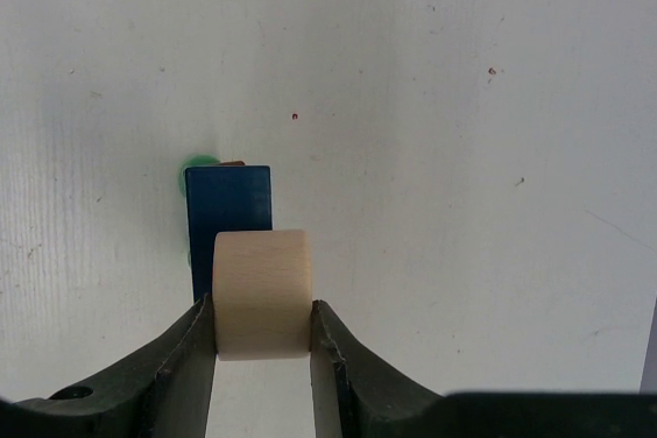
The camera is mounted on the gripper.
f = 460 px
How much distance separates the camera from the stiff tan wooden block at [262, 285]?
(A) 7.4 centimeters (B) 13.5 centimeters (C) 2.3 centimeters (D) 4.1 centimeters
B
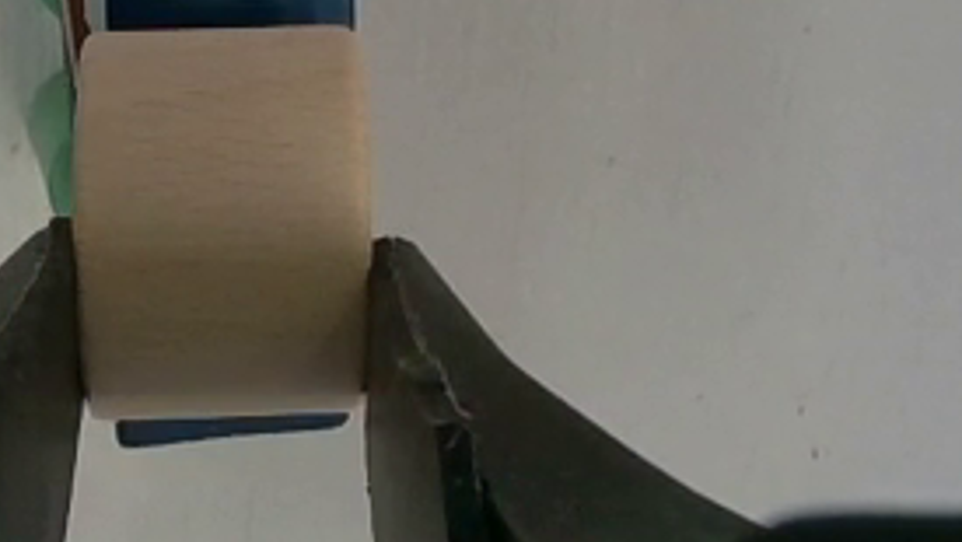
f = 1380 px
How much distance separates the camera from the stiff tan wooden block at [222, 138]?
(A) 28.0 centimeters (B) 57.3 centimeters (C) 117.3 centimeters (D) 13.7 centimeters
D
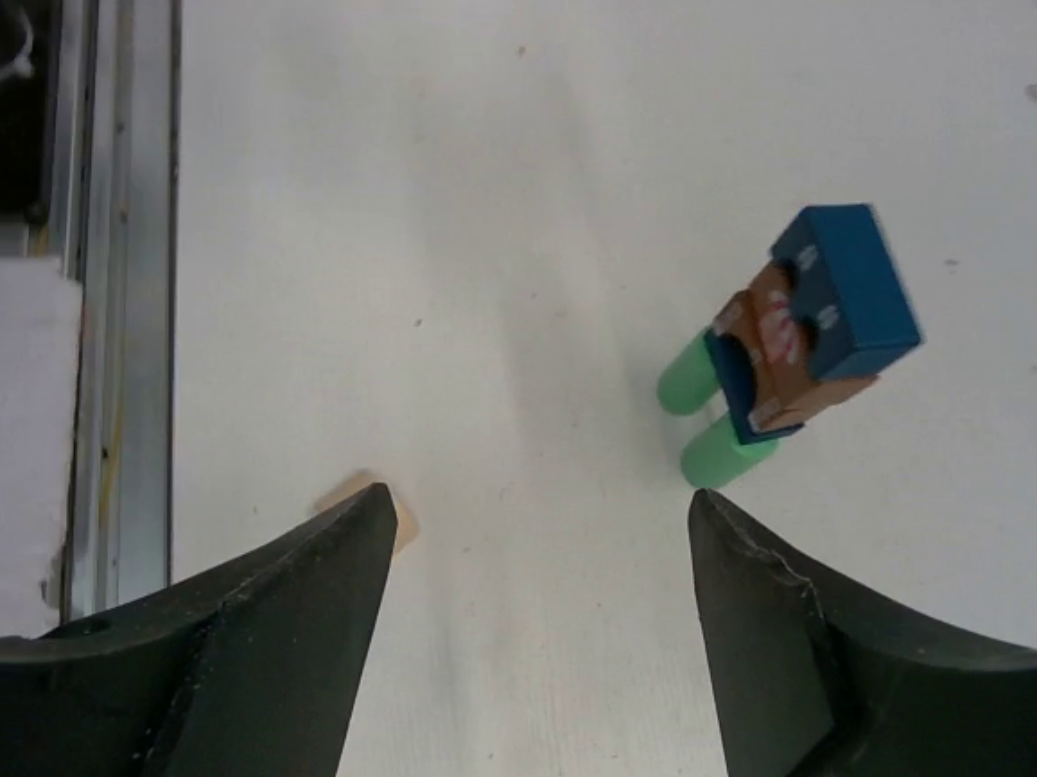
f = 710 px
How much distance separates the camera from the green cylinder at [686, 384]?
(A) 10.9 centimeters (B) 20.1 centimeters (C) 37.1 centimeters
C
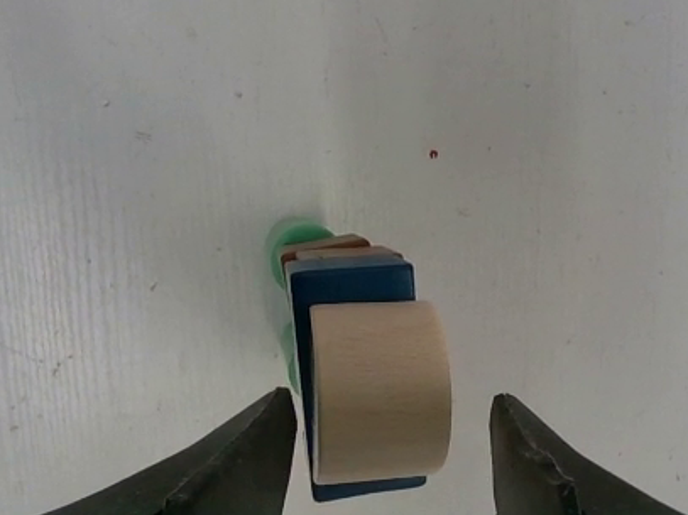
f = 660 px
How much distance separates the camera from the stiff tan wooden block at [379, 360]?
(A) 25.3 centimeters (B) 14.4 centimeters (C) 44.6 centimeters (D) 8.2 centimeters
B
